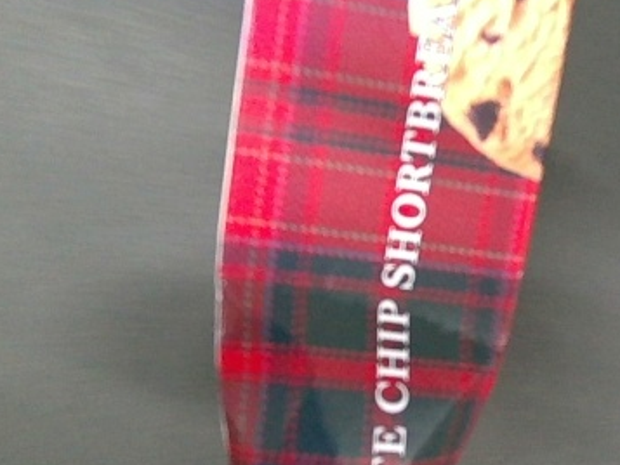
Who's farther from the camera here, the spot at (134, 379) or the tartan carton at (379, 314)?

That would be the spot at (134, 379).

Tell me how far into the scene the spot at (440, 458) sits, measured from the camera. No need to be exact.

The depth is 9 cm.

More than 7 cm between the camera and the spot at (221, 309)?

Yes.

